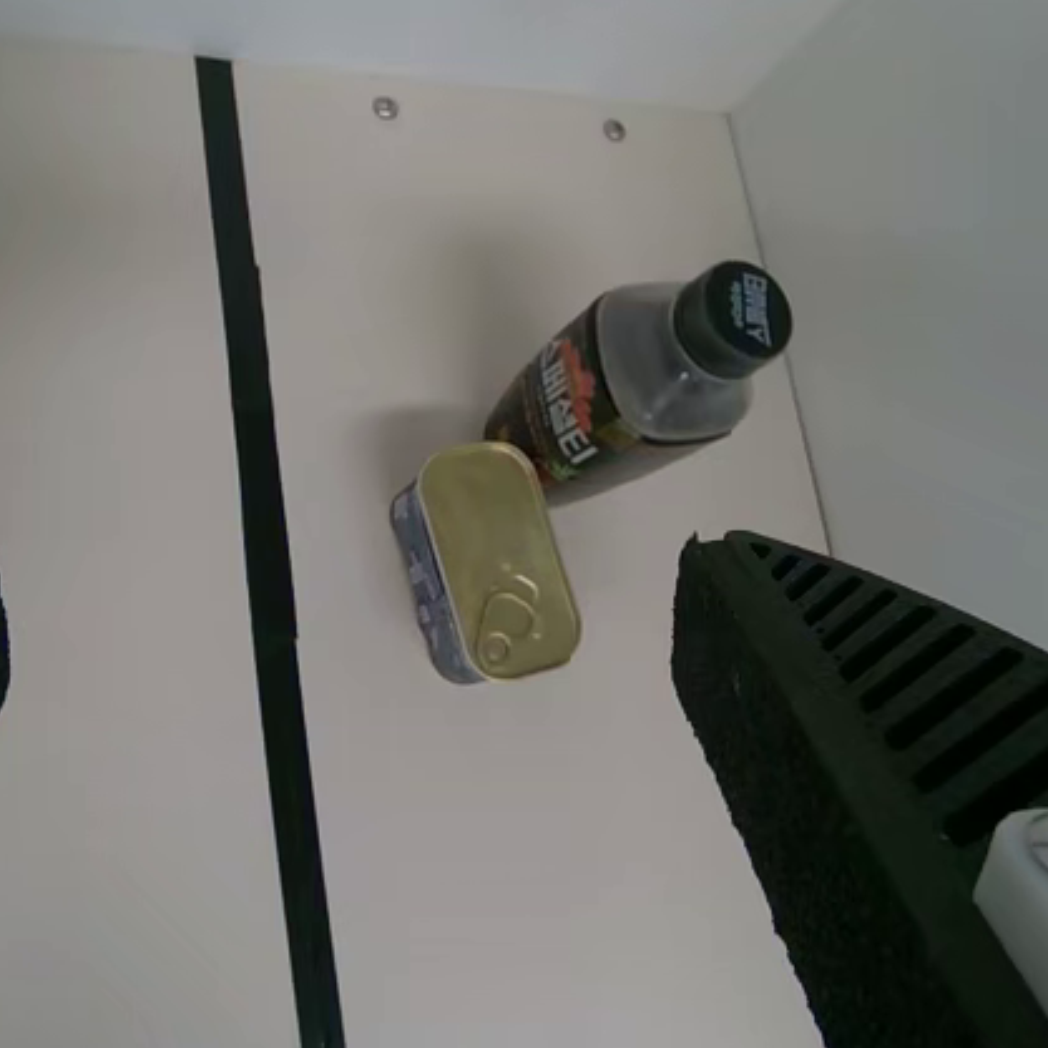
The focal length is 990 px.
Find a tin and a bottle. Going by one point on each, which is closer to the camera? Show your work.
Tin: at (498, 556), depth ~ 41.9 cm
Bottle: at (624, 400), depth ~ 37.2 cm
Comparison: 37.2 < 41.9
Closer to the camera: bottle
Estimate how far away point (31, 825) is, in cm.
37.3
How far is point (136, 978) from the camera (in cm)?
37.1
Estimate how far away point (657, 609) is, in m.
0.493
